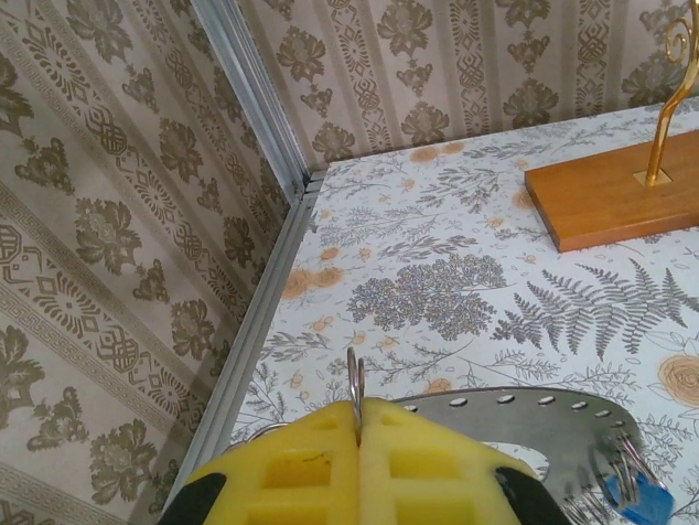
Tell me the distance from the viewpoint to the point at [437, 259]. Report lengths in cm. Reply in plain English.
About 45.0cm from the camera.
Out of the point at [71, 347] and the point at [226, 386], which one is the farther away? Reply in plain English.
Farther: the point at [226, 386]
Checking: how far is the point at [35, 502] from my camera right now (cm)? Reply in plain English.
About 29.6cm.
